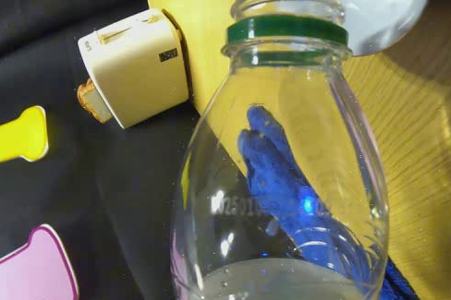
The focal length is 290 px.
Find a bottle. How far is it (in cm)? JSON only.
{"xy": [279, 232], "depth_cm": 7.1}
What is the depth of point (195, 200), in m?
0.076
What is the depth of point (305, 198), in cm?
7.1
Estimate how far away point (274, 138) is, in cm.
7.0
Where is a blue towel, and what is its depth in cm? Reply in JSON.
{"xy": [284, 192], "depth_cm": 7.0}
